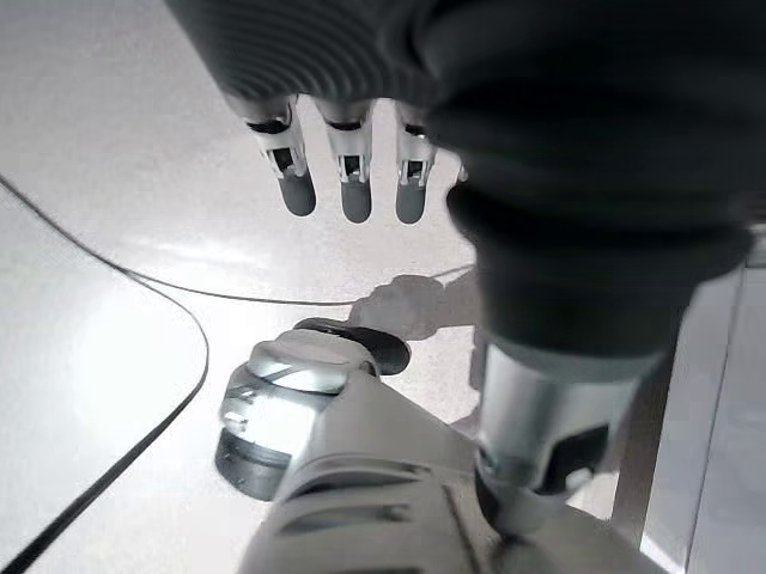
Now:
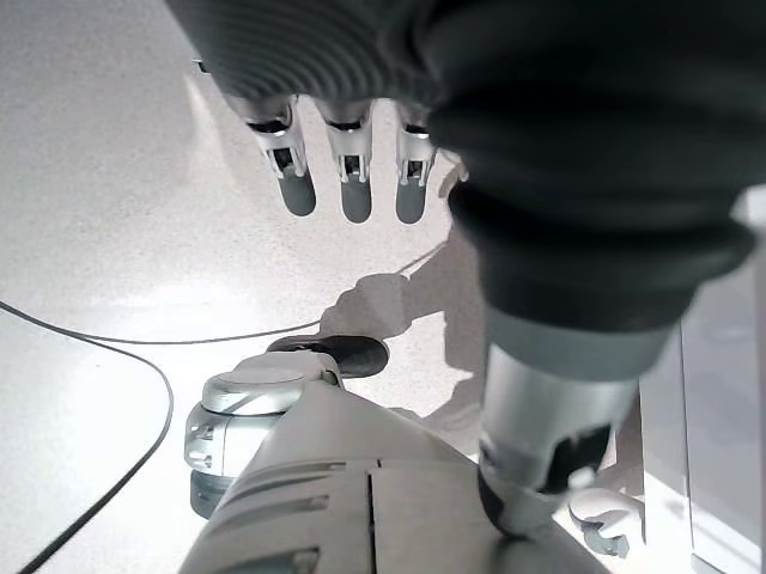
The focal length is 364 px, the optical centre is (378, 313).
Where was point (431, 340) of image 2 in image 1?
[456, 353]
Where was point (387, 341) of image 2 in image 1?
[410, 343]
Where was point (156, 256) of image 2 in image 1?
[209, 210]
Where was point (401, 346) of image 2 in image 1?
[424, 352]
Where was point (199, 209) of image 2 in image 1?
[260, 174]
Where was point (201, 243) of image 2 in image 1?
[255, 207]
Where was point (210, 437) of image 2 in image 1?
[250, 401]
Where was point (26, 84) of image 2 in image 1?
[125, 17]
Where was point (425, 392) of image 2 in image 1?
[440, 403]
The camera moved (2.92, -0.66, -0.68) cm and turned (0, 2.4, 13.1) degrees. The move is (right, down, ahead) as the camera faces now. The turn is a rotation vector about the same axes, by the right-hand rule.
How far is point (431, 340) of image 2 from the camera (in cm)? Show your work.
Same point in image 1: (456, 353)
Lens distortion: small
Without the rotation = (456, 353) rotated by (0, -2.4, -13.1) degrees = (447, 336)
Parallax in x = 447 - 431 = 16 px
Pixels from centre = 447 - 378 = 69 px
Depth = (focal length · move right - pixels from centre · move ahead) / parallax = (364 · 2.92 - 69 · (-0.68)) / 16 = (1062.88 - (-46.92)) / 16 = 1109.8 / 16 = 69.4 cm
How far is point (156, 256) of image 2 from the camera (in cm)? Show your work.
Same point in image 1: (209, 210)
Lens distortion: small
Without the rotation = (209, 210) rotated by (0, -2.4, -13.1) degrees = (171, 251)
Parallax in x = 171 - 156 = 15 px
Pixels from centre = 171 - 378 = -207 px
Depth = (focal length · move right - pixels from centre · move ahead) / parallax = (364 · 2.92 - (-207) · (-0.68)) / 15 = (1062.88 - 140.76) / 15 = 922.12 / 15 = 61.5 cm
